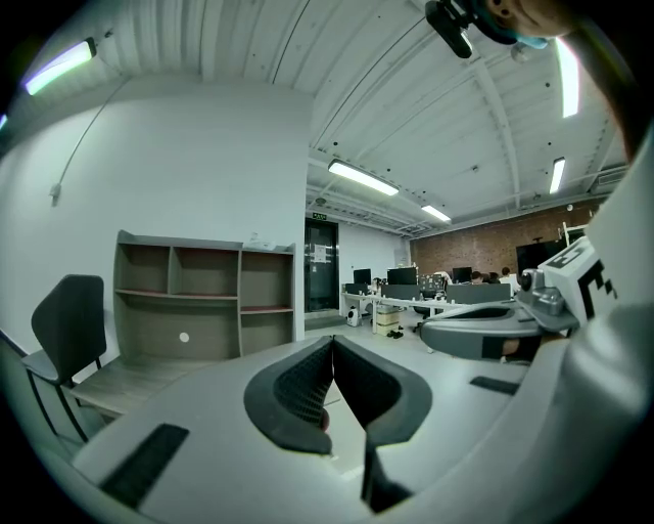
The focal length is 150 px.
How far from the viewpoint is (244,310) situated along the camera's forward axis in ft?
2.085

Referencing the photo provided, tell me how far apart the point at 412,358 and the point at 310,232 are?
3.371 m

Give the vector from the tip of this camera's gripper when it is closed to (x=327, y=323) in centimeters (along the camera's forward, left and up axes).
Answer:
(327.7, 1.1, -140.3)

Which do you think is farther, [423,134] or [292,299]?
[423,134]

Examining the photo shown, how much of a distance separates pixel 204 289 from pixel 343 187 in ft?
9.192

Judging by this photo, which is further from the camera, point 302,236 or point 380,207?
point 380,207

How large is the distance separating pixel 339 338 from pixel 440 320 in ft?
0.317

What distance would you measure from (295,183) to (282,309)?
76.7 cm

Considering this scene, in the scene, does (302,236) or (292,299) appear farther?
(302,236)

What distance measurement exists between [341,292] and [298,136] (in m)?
3.407

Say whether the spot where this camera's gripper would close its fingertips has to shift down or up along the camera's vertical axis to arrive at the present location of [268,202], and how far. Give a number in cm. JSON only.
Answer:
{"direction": "up", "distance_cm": 39.3}

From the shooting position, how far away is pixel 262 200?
0.817m

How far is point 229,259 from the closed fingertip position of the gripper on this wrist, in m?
0.795

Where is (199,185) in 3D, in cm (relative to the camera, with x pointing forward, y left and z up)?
(65.2, 69.9, 41.0)

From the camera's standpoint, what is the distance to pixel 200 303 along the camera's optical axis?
619 millimetres

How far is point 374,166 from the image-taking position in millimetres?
2203

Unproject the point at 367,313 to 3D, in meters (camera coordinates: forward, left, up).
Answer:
(3.811, -1.030, -1.379)

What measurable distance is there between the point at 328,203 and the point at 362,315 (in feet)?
9.567

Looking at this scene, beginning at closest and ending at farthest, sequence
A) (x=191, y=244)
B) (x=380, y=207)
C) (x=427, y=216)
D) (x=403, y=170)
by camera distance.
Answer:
(x=191, y=244) < (x=403, y=170) < (x=380, y=207) < (x=427, y=216)

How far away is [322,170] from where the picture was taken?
2.268 meters

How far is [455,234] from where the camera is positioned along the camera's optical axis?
12.707ft

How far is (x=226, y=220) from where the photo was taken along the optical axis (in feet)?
2.352

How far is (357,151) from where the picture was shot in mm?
1923

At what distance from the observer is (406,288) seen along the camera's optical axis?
2.330 m

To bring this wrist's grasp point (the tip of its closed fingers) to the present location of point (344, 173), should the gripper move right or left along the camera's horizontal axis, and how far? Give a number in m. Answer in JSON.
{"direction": "right", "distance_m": 0.211}

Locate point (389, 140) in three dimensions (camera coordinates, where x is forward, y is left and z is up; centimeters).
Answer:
(166.8, -82.8, 159.7)

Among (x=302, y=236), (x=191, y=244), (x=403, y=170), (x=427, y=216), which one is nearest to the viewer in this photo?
(x=191, y=244)
